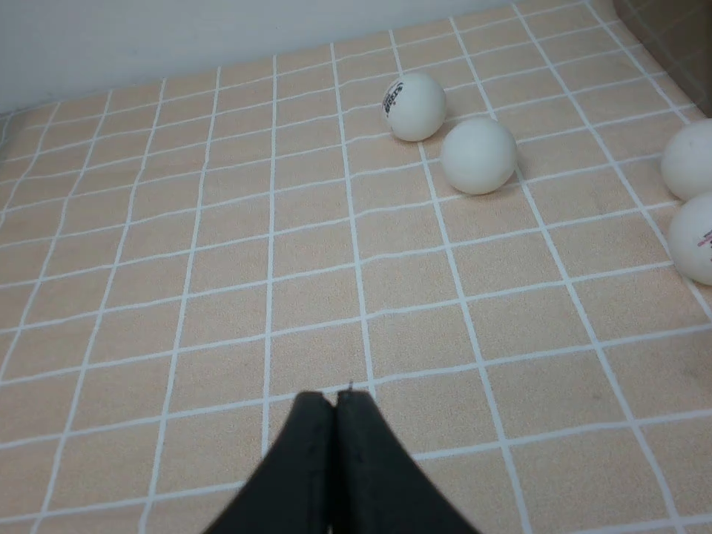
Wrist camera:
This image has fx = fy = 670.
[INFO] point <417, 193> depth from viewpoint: 38 cm
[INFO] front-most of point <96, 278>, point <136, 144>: point <96, 278>
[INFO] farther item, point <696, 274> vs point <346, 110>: point <346, 110>
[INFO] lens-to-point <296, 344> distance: 32 cm
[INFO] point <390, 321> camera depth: 32 cm
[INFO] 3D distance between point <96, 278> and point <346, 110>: 20 cm
